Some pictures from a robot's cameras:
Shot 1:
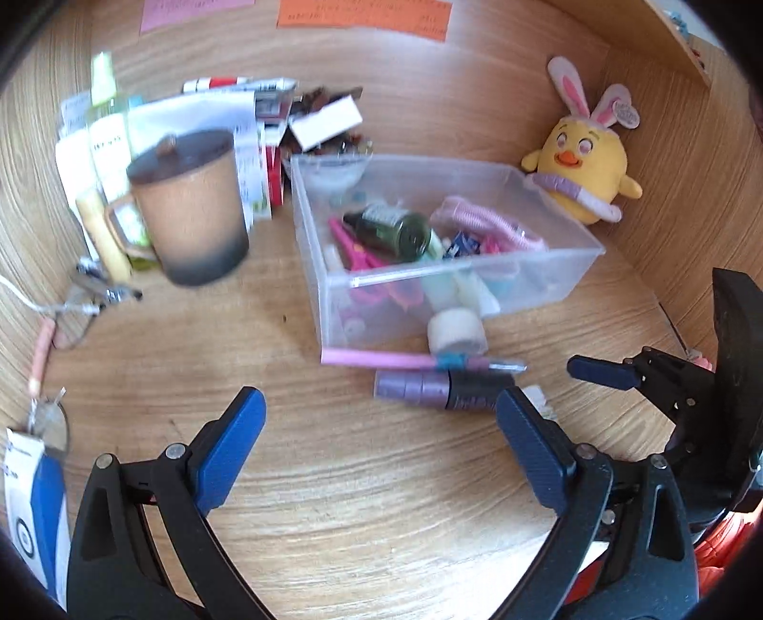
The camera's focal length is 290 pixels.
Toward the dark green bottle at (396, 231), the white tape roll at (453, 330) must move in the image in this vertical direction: up.
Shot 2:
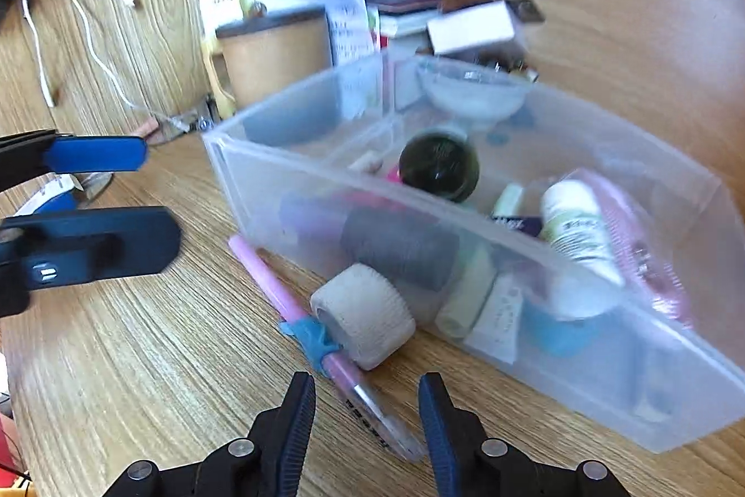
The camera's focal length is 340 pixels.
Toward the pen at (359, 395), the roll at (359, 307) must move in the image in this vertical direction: down.
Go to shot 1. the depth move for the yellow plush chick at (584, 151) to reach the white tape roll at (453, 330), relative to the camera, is closer
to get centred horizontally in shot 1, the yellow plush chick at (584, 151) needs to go left.
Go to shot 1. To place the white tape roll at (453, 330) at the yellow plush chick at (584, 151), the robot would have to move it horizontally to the right in the image.
